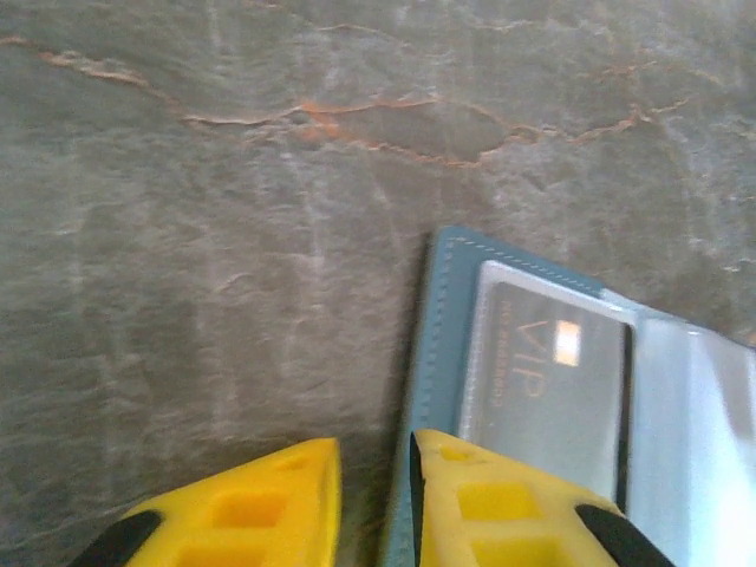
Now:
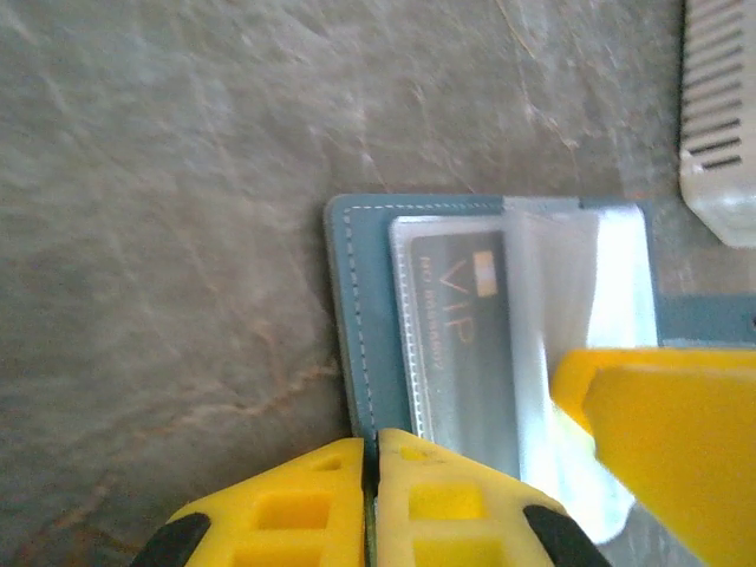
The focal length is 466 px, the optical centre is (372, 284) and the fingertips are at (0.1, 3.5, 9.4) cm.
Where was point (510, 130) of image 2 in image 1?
[676, 258]
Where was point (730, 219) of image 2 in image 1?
out of view
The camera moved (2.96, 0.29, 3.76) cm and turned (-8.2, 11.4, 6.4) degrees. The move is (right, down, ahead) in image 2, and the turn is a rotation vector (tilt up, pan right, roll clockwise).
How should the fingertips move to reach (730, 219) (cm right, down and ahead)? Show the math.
Match in image 1: out of view, so can't triangulate
Depth by eye ≈ 23.0 cm
Right of the camera ≈ 17.9 cm
Down from the camera ≈ -3.3 cm
Offset = (right, down, depth) − fingertips = (17.9, -3.3, 23.0) − (0.1, 3.5, 9.4) = (17.8, -6.8, 13.6) cm
If I closed now, would that point be between the fingertips? no
